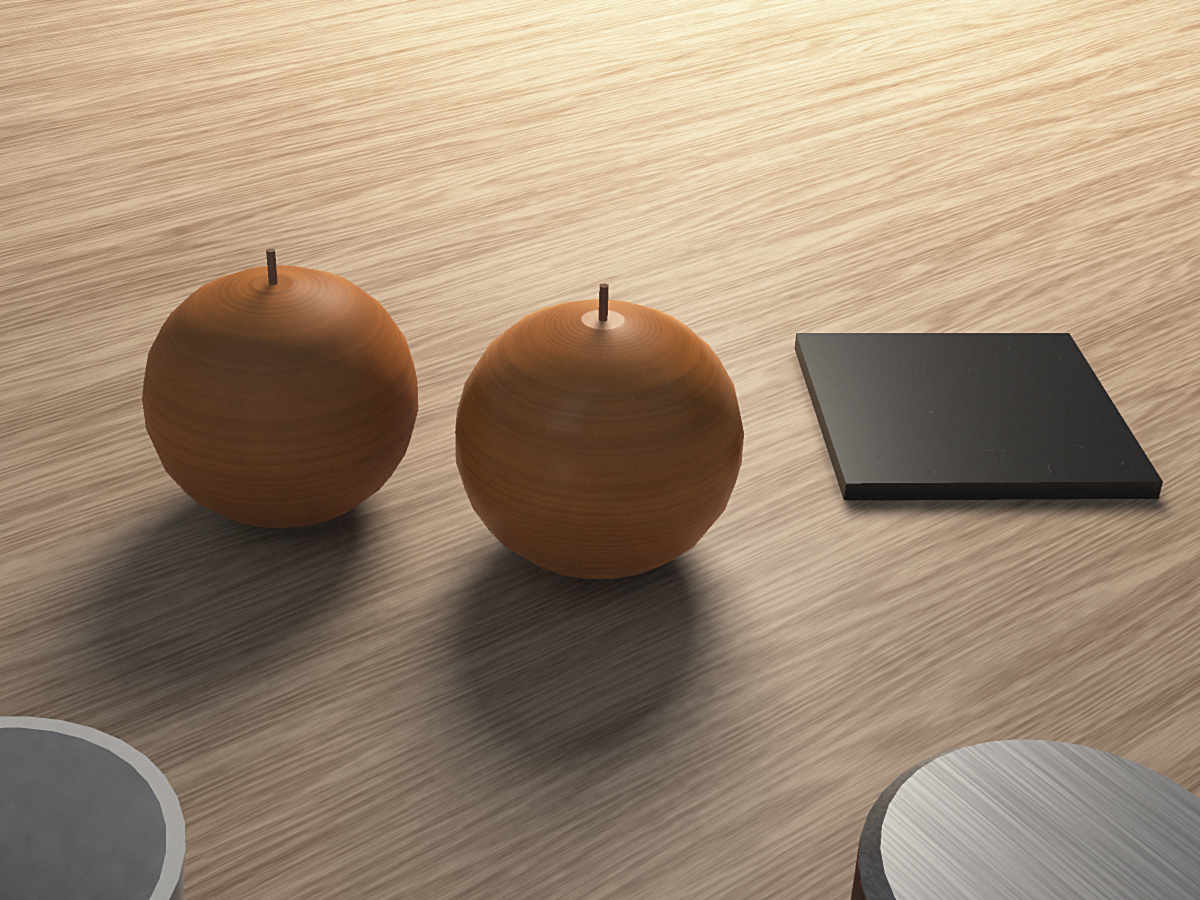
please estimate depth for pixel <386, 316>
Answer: 484 mm.
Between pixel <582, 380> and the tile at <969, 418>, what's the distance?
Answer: 170 mm.
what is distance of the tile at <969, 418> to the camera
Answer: 550 mm.
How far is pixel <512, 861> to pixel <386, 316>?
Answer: 171 mm.
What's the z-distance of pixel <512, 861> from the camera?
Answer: 384 mm.
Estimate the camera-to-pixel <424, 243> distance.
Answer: 670 mm.
